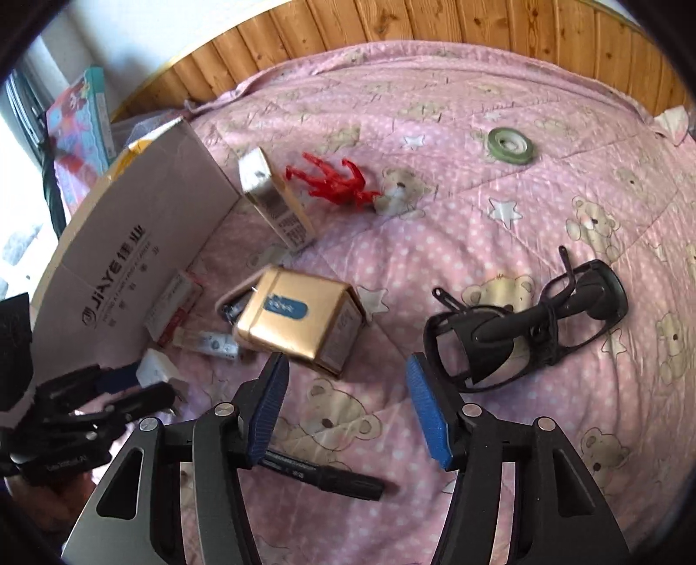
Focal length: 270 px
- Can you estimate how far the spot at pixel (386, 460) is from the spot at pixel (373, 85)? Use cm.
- 49.0 cm
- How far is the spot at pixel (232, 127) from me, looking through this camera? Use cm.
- 40.6 cm
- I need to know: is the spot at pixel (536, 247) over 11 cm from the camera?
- Yes
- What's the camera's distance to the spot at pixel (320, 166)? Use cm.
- 25.1 cm
